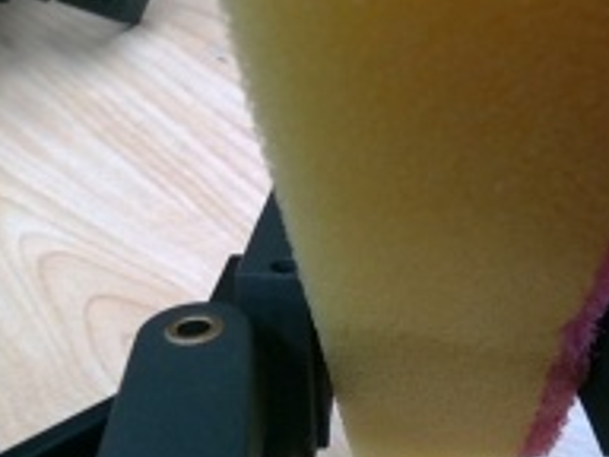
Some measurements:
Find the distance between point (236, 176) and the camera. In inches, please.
10.2 in

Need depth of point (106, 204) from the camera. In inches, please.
10.4 in

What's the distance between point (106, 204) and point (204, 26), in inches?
4.3 in

